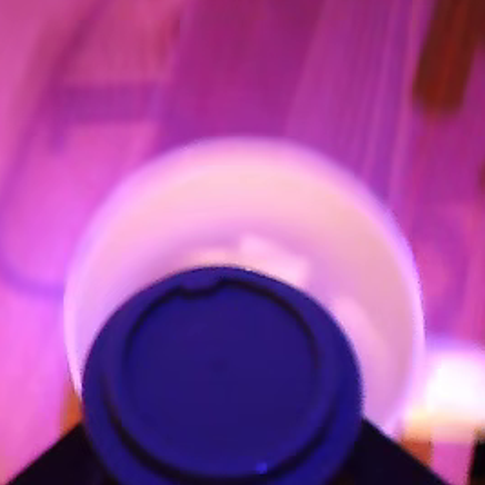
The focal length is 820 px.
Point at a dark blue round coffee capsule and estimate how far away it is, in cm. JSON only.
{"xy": [222, 382], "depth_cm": 8.8}
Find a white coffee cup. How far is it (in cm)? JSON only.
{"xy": [262, 215], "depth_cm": 23.4}
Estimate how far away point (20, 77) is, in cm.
30.2
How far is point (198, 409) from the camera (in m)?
0.087
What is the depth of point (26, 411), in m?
0.261
